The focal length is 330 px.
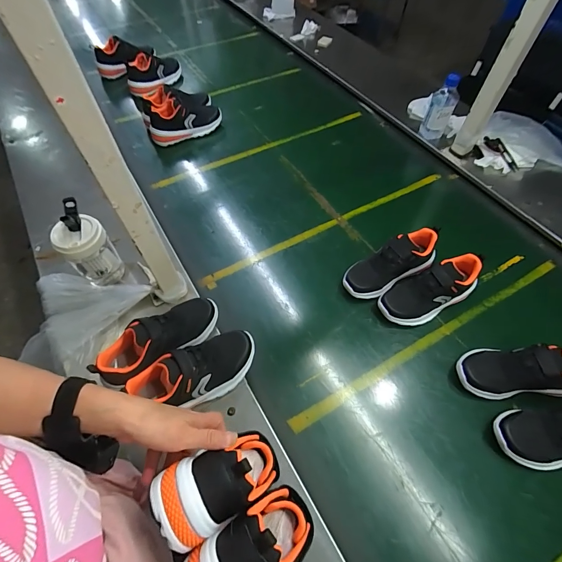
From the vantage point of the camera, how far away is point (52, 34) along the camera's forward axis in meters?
0.291

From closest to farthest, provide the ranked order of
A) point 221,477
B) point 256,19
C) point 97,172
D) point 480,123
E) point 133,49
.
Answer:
point 221,477
point 97,172
point 480,123
point 133,49
point 256,19

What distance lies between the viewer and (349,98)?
1161mm

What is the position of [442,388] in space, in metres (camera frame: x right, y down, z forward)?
(0.301, 0.200, 0.609)

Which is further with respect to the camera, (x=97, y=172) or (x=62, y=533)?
(x=97, y=172)

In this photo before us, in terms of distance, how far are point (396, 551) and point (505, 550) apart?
16.4 centimetres

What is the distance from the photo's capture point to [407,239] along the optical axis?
67.8cm

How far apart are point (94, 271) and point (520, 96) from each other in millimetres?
1724

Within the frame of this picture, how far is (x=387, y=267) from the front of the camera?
67.0 centimetres

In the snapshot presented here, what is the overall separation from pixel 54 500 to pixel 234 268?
55.6cm

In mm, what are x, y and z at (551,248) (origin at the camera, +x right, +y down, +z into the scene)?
(652, -78, 787)

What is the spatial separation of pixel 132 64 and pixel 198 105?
353 mm

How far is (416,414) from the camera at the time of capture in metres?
0.587

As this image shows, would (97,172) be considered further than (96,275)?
No

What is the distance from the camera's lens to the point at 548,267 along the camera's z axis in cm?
76.0

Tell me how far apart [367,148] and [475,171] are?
0.319 metres

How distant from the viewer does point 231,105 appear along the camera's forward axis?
3.725 feet

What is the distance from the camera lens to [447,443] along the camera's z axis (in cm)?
56.8

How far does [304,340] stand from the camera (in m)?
0.649

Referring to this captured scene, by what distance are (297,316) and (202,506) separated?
0.406 meters

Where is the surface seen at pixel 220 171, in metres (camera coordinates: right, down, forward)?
(-0.175, -0.320, 0.951)

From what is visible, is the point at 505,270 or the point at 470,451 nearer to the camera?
the point at 470,451

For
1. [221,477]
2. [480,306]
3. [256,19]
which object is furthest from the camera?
[256,19]
